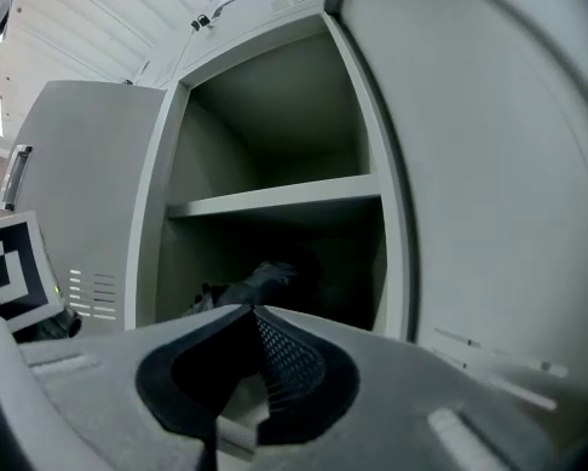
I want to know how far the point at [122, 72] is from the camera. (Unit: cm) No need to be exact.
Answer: 92
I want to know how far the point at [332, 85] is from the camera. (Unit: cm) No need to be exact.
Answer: 26
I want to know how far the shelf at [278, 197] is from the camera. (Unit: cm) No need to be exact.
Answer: 18
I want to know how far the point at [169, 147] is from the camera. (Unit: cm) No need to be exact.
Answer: 20
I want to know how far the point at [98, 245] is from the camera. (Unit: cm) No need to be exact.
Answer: 15
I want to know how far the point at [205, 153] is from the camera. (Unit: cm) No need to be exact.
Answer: 28
